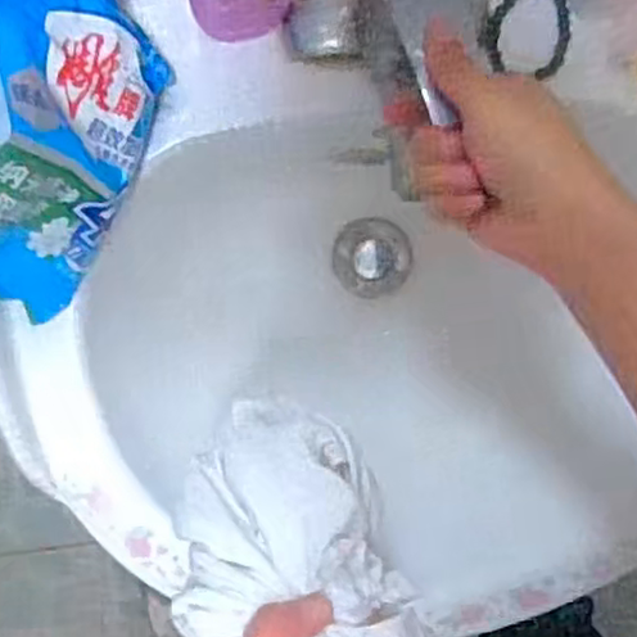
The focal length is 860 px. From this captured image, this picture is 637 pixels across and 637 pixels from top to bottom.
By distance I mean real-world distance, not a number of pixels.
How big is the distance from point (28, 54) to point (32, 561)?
1189mm

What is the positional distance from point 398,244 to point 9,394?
32.5cm

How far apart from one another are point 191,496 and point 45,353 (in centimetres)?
15.0

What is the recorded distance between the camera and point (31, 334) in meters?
0.531

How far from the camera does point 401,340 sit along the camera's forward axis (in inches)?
27.90

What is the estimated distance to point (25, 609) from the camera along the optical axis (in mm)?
1416

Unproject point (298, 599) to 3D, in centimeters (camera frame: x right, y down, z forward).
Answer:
(-0.9, 13.3, 39.8)

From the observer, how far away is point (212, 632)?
0.399 meters

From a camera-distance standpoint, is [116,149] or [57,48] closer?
[57,48]

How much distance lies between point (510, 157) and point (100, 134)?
0.219 m

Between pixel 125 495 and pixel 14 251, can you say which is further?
pixel 125 495

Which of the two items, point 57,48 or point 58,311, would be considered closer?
point 57,48

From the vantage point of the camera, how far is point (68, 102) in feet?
1.468

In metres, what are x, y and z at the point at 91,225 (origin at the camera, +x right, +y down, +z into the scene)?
(-0.130, -0.053, 0.494)

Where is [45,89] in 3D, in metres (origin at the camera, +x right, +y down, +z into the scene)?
(-0.134, -0.112, 0.426)

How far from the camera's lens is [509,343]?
0.692m

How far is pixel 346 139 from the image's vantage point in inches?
26.54

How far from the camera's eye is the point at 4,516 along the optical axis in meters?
1.397

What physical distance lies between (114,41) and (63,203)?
9.0cm

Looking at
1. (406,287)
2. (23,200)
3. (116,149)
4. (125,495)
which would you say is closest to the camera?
(23,200)

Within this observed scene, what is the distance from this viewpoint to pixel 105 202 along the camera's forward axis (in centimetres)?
48.7

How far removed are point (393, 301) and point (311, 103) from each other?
0.168 m

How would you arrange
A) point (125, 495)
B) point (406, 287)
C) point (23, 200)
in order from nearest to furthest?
point (23, 200) < point (125, 495) < point (406, 287)
